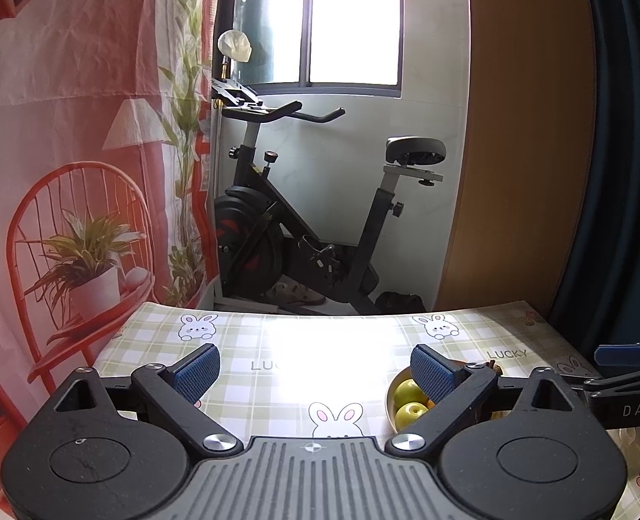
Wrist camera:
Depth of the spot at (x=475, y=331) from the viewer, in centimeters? 56.8cm
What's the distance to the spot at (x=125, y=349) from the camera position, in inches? 18.4in
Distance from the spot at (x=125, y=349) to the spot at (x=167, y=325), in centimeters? 9.9cm
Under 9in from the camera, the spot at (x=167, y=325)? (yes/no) no
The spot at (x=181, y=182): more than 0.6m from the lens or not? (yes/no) yes
